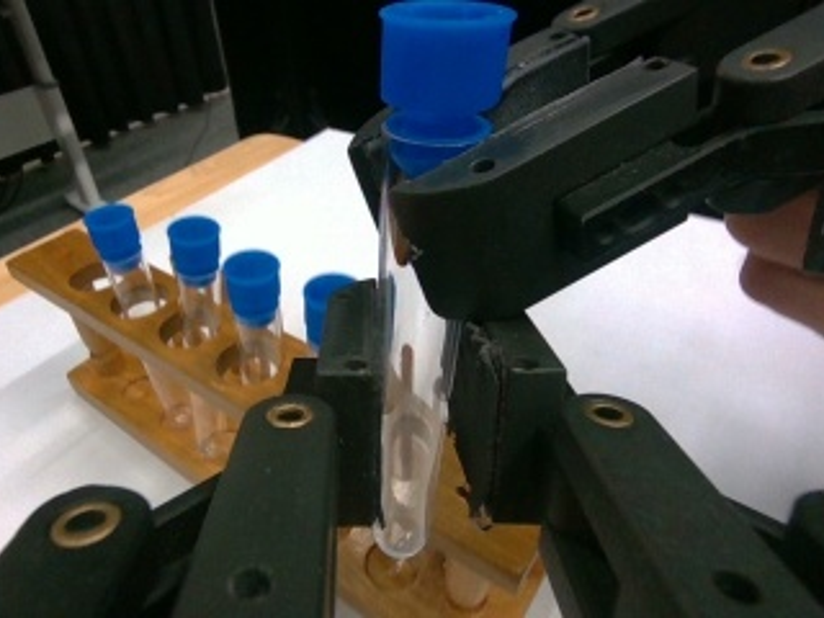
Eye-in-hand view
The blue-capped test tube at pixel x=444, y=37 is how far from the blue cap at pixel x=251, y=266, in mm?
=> Best guess: 112 millimeters.
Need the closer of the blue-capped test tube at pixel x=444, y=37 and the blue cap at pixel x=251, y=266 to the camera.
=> The blue-capped test tube, I think.
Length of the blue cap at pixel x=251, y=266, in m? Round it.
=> 0.02 meters, roughly.
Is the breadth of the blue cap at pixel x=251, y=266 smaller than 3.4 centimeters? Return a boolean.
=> true
